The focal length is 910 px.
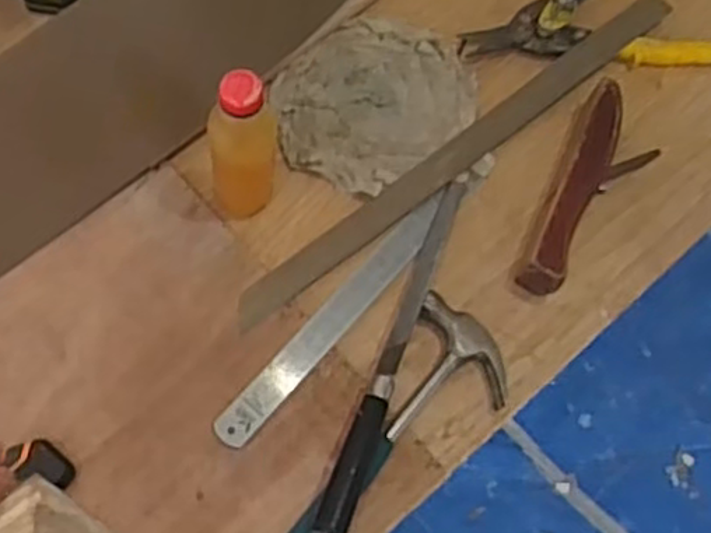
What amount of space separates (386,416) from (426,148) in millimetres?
238

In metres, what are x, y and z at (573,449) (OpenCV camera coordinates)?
(0.306, 0.260, 1.341)

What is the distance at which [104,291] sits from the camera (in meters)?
0.711

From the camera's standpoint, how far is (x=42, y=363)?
0.689 metres

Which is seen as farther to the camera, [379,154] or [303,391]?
[379,154]

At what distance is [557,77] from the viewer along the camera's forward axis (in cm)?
83.1

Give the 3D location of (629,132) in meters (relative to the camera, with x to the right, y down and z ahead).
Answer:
(0.238, -0.118, 0.821)

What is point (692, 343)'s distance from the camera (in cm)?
140.2

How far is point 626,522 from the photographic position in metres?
1.322

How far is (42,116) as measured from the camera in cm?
68.0

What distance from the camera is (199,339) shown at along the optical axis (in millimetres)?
710

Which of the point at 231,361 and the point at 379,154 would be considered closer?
the point at 231,361

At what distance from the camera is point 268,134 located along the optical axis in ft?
2.159

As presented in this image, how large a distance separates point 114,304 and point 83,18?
0.724 feet

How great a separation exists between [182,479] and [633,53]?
0.542 meters

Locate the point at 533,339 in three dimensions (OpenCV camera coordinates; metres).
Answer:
(0.143, 0.058, 0.755)

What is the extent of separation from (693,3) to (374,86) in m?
0.322

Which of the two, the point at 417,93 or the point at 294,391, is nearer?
the point at 294,391

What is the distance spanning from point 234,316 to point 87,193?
15.7 cm

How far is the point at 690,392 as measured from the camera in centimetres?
137.8

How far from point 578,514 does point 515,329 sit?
0.648m
